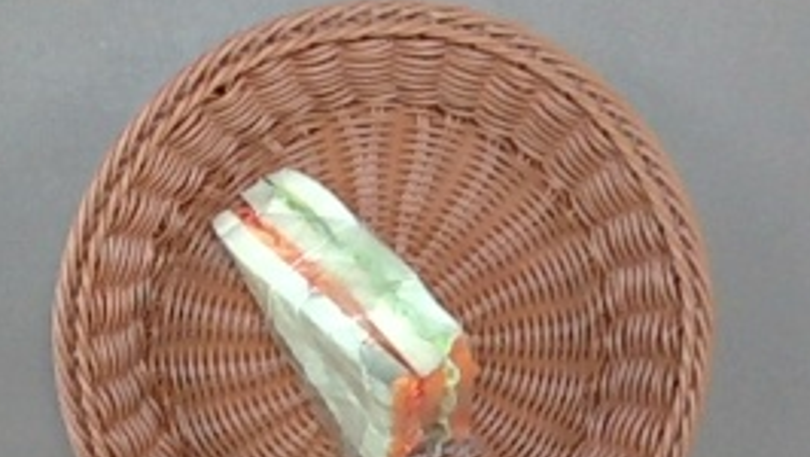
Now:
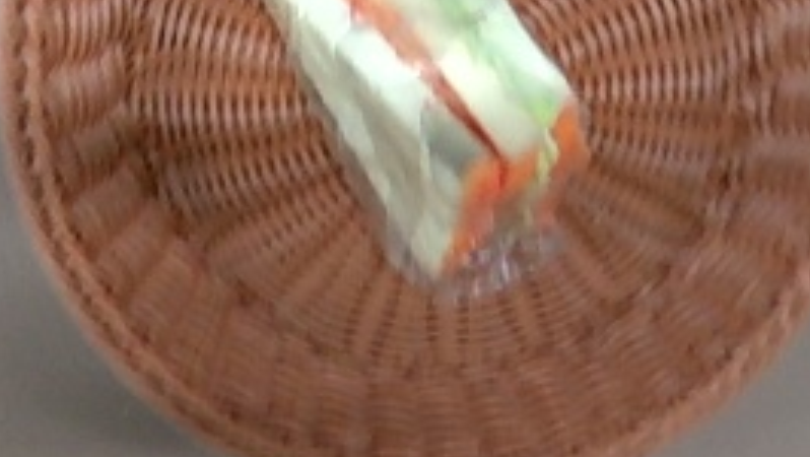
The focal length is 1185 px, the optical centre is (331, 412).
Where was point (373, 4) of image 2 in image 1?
[323, 280]
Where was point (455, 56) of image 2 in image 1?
[380, 309]
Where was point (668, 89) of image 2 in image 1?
[546, 334]
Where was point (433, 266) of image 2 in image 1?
out of view
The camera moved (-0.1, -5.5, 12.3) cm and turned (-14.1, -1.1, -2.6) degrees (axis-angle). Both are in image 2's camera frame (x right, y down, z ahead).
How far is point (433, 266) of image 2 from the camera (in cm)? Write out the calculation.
Match in image 1: out of view, so can't triangulate
Depth ≈ 39.3 cm
